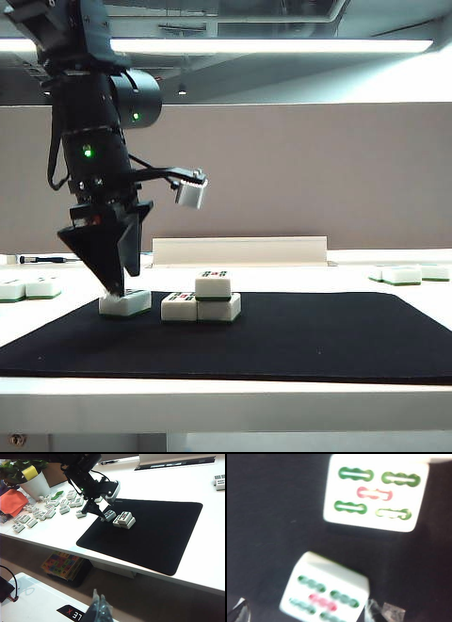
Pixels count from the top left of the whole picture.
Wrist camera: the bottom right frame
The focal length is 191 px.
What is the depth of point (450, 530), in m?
0.108
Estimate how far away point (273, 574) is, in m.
0.137
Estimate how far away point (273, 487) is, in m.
0.121
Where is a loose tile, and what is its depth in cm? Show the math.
Pixel: (324, 596)
Endpoints: (289, 578), (361, 612)
Apparent span = sqrt((361 - 289)**2 + (612 - 578)**2) = 80 px
True span ~ 4.5 cm
Depth = focal length * true span / apparent span = 191 * 4.5 / 80 = 10.7 cm
